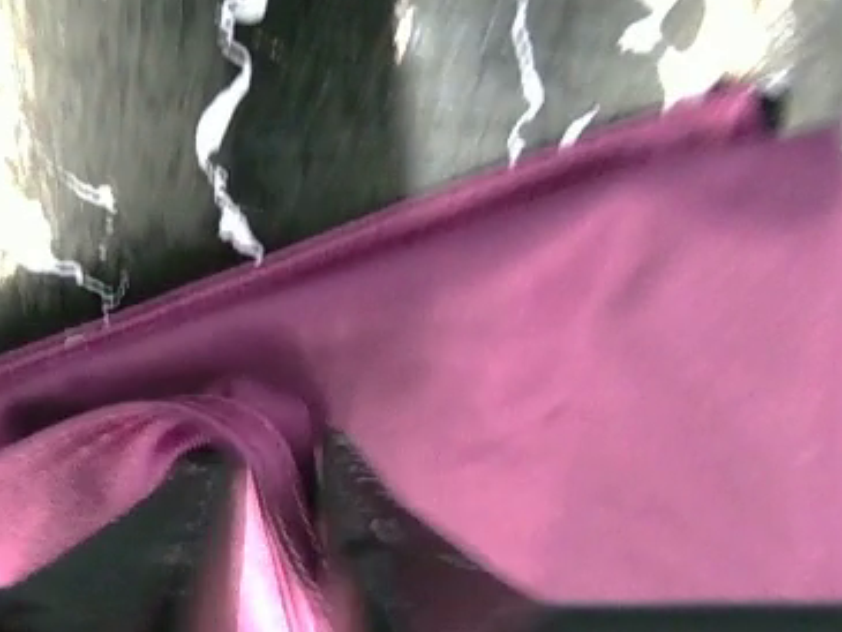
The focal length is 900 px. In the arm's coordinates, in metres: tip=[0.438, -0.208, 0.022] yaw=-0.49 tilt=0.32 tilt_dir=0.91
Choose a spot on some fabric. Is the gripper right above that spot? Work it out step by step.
Fabric: pixel (580, 356)
Spot straight below the gripper: (277, 448)
Error right in the image ≈ 0.049 m
Error up in the image ≈ 0.016 m
Image right, in the arm's axes = (cos(yaw), sin(yaw)) = (cos(-0.49), sin(-0.49)) = (0.882, -0.471)
Image up, in the arm's axes = (-sin(yaw), cos(yaw)) = (0.471, 0.882)
Move = error right × image right + error up × image up = 0.049 × (0.882, -0.471) + 0.016 × (0.471, 0.882) = (0.051, -0.009) m
Goal = tip + move = (0.438, -0.208) + (0.051, -0.009) = (0.489, -0.217) m
Distance to move = √(0.051² + (-0.009)²) = 0.052 m
Lined up (within 0.02 m)? 0.052 ≥ 0.02, so no
